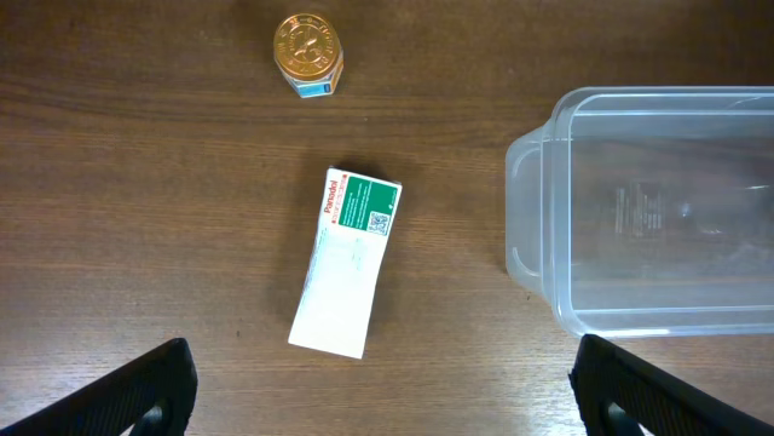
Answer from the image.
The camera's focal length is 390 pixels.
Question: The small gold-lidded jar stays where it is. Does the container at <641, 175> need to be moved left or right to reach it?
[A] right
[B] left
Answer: B

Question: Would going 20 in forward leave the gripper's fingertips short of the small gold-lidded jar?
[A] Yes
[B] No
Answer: B

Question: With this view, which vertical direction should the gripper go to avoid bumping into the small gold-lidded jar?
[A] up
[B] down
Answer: B

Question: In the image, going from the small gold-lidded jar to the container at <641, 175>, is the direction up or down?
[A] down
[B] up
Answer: A

